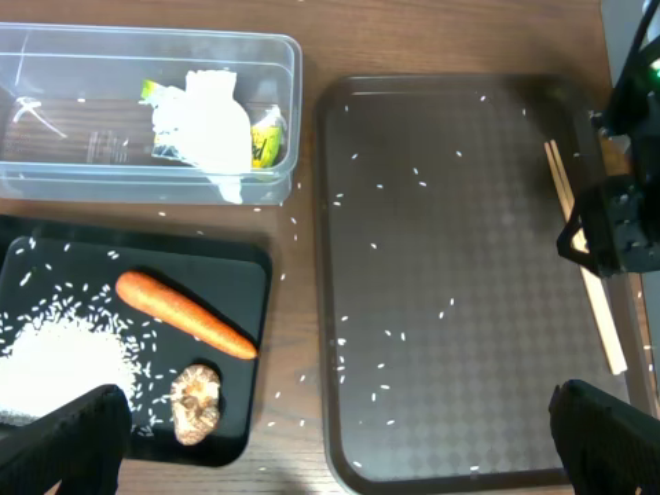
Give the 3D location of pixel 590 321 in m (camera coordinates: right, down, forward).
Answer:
(0.251, 0.071, 0.421)

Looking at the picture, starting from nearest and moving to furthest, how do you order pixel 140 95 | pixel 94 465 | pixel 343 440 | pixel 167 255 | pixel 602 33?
pixel 94 465
pixel 343 440
pixel 167 255
pixel 140 95
pixel 602 33

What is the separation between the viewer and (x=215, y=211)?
1.468 ft

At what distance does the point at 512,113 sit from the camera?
477 millimetres

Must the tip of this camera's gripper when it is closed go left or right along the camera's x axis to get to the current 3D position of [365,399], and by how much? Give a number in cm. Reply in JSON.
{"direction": "right", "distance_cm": 3.0}

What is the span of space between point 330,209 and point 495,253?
0.555ft

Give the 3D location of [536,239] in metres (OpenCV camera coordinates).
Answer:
(0.208, -0.008, 0.441)

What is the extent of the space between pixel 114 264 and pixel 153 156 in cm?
11.6

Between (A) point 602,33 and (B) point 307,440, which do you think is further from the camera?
(A) point 602,33

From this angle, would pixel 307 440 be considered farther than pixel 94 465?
Yes

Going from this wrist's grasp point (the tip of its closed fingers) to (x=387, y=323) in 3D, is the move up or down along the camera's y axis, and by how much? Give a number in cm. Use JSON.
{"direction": "down", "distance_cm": 3.8}

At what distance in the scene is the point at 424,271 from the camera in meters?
0.432

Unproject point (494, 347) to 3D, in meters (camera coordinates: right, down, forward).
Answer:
(0.154, 0.093, 0.413)

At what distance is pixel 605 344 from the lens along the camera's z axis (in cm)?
41.4

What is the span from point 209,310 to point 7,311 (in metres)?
0.187

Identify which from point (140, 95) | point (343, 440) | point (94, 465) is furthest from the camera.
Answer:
point (140, 95)

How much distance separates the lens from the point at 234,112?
42.6 cm

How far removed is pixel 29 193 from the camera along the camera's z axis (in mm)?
432

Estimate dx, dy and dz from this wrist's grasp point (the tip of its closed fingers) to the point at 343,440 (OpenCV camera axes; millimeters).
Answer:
(10, 136, 296)

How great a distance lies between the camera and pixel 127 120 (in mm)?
470

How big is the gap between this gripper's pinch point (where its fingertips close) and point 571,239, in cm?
32.1

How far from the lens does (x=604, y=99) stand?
48.6 centimetres

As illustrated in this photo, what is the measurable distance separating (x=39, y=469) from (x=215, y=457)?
1.165 feet

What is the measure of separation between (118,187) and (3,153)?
6.35 inches

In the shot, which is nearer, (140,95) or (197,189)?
(197,189)

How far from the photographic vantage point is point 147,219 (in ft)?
1.460

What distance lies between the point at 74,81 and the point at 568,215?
0.515m
